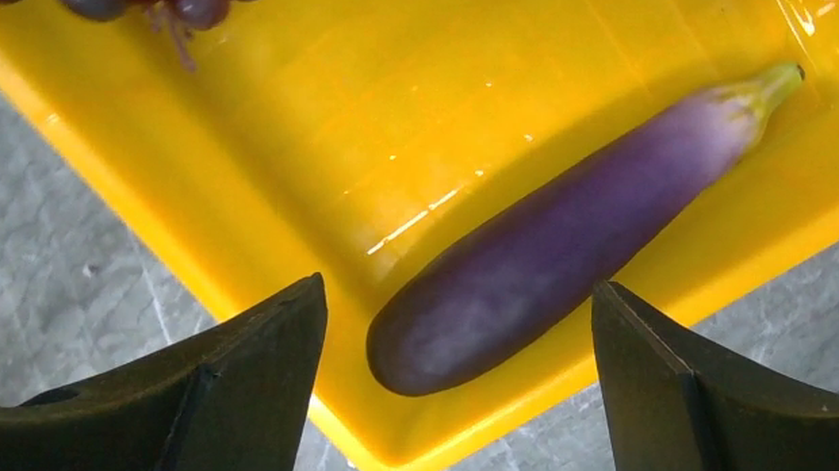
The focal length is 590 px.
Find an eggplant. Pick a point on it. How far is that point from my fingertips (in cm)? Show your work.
Where the fingertips would meet: pixel (460, 292), depth: about 14.9 cm
Eggplant: pixel (517, 274), depth: about 22.1 cm
Ahead = object depth - fingertip depth = 22.1 - 14.9 = 7.2 cm
Right of the fingertips: about 1.9 cm
Down from the fingertips: about 0.2 cm
Total distance = sqrt(ahead^2 + right^2 + down^2) = sqrt(7.2^2 + 1.9^2 + 0.2^2) = 7.4 cm
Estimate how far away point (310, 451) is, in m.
0.31
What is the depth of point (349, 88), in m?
0.24
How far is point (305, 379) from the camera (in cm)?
13.2
